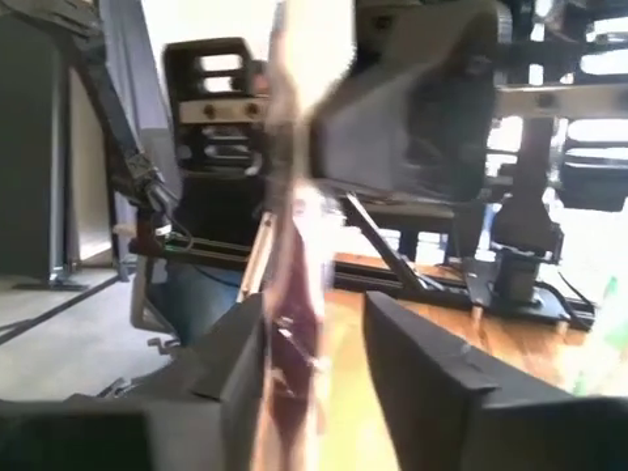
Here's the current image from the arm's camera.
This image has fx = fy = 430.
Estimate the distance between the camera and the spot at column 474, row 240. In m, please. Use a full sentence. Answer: Measured from the camera, the spot at column 474, row 240 is 0.95 meters away.
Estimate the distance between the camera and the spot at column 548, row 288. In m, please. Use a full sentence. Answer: Measured from the camera, the spot at column 548, row 288 is 0.67 meters away.
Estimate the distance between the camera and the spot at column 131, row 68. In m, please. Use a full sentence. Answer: Measured from the camera, the spot at column 131, row 68 is 2.39 meters away.
